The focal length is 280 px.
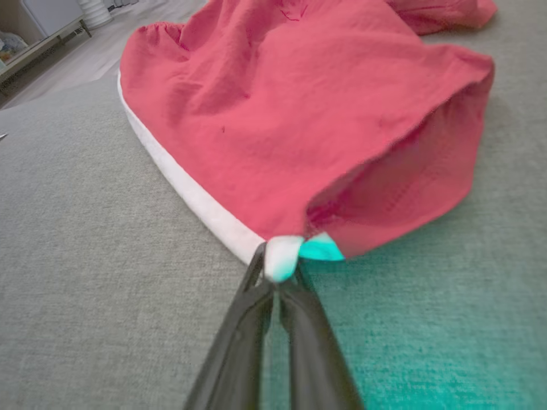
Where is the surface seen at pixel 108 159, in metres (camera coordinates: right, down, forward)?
(-0.105, -0.029, 0.181)

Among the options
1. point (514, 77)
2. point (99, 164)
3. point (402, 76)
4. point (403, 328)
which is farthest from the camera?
point (99, 164)

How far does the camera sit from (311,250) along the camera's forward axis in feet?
0.307

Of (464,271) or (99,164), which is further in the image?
(99,164)

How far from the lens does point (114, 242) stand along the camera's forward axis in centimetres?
13.2

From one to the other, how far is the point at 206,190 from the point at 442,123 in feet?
0.338

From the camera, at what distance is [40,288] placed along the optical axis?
127 mm

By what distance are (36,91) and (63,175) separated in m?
2.214

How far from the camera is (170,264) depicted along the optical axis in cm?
11.7

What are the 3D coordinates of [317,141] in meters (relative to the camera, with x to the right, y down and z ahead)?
(0.019, -0.027, 0.123)

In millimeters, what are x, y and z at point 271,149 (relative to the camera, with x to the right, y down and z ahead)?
(-1, -25, 131)

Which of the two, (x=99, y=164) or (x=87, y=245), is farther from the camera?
(x=99, y=164)

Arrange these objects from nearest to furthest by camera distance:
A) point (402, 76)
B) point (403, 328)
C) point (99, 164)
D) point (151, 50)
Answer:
1. point (403, 328)
2. point (402, 76)
3. point (99, 164)
4. point (151, 50)

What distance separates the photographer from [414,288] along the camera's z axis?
9.0 centimetres

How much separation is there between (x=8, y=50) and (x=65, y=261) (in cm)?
282.3

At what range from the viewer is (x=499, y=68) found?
15.9cm

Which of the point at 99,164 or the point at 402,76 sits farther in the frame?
the point at 99,164

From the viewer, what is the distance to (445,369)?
0.075 m

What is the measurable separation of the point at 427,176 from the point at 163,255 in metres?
0.112

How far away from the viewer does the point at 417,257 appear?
97 millimetres

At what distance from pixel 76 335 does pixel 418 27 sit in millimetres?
267

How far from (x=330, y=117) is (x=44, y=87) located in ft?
7.690

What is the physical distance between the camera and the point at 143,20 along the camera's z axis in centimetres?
241.9
